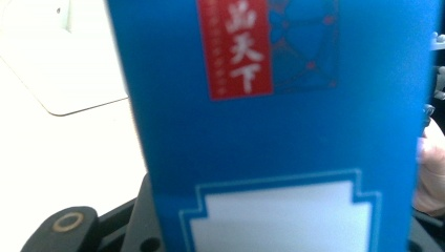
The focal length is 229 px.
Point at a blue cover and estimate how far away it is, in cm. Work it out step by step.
Pixel: (294, 121)
Endpoints: (137, 125), (422, 125)
Apparent size = 422 - 137 = 285 px
Physical size ~ 5.3 cm
Depth = focal length * physical size / apparent size = 229 * 5.3 / 285 = 4.3 cm
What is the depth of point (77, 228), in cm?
6.0
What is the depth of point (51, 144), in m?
0.20
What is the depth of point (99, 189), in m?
0.19
